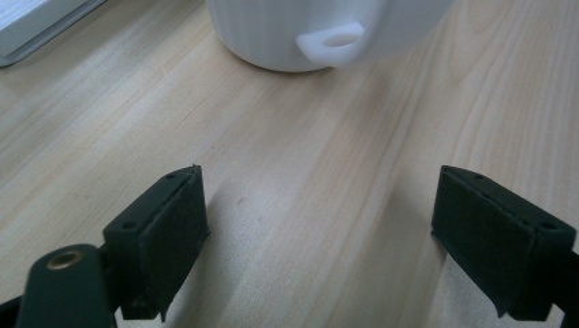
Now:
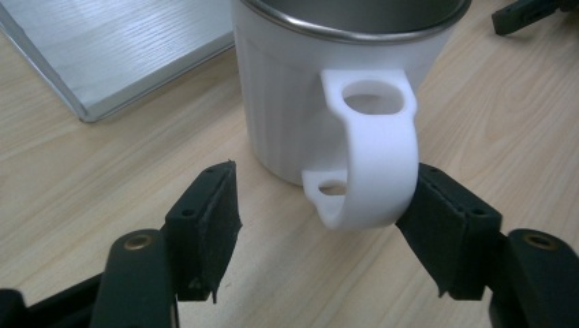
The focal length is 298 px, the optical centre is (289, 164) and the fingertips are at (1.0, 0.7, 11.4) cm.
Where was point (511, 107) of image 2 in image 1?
out of view
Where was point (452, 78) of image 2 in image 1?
out of view
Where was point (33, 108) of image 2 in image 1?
out of view
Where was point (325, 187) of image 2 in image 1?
[332, 42]
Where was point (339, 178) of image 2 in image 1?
[348, 31]
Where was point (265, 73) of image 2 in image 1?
out of view
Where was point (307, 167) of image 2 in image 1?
[304, 31]
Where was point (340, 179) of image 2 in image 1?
[350, 32]
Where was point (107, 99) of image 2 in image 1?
[9, 29]
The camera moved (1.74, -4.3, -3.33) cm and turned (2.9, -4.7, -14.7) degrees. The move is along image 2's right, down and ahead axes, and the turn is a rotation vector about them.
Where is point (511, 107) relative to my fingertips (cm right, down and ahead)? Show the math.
Match in image 1: out of view, so can't triangulate
Estimated depth ≈ 21.6 cm
Right of the camera ≈ 16.3 cm
Down from the camera ≈ -4.2 cm
Offset = (right, down, depth) − fingertips = (16.3, -4.2, 21.6) − (1.0, 0.7, 11.4) = (15.3, -4.9, 10.2) cm
Between the fingers? no
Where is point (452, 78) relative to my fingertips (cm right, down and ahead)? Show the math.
Match in image 1: out of view, so can't triangulate
Estimated depth ≈ 22.9 cm
Right of the camera ≈ 12.7 cm
Down from the camera ≈ -6.7 cm
Offset = (right, down, depth) − fingertips = (12.7, -6.7, 22.9) − (1.0, 0.7, 11.4) = (11.7, -7.4, 11.5) cm
Between the fingers? no
